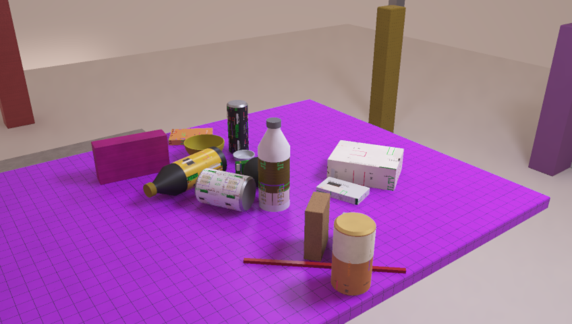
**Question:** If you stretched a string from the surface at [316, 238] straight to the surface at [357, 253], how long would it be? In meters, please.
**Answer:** ~0.119 m

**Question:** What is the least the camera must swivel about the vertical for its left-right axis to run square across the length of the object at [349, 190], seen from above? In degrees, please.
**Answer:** ~58°

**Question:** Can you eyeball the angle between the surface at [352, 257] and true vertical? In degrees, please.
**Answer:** ~0°

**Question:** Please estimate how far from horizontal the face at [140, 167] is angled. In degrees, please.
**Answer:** ~90°

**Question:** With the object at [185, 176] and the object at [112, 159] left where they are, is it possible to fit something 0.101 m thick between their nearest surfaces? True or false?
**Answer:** false

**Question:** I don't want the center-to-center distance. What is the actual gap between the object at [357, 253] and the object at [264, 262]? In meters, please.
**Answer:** ~0.005 m

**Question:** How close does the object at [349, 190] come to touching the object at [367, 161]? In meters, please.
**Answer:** ~0.010 m

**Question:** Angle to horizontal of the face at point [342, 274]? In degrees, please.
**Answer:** ~90°

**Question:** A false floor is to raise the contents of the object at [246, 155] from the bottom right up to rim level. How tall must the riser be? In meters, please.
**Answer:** ~0.013 m

